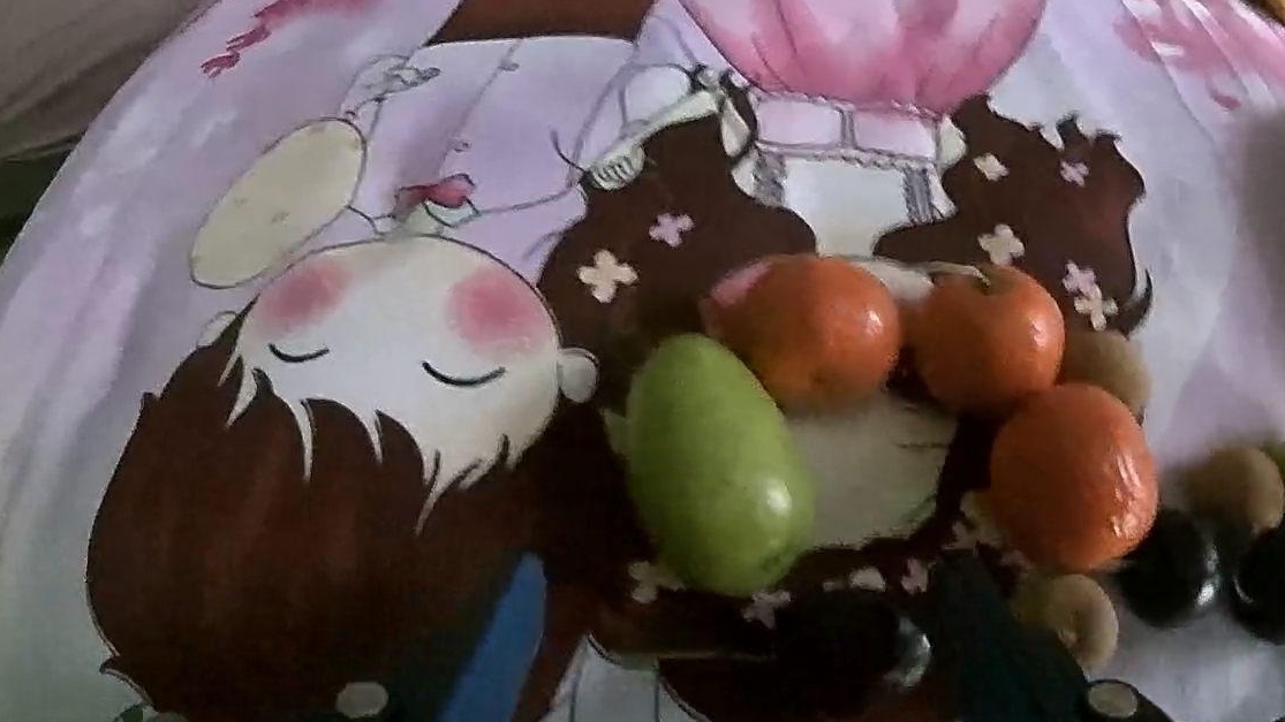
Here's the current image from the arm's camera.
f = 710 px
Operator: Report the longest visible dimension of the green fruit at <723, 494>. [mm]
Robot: Approximately 55 mm.
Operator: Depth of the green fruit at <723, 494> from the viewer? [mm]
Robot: Approximately 133 mm.
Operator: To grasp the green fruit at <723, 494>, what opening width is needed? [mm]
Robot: Approximately 34 mm.
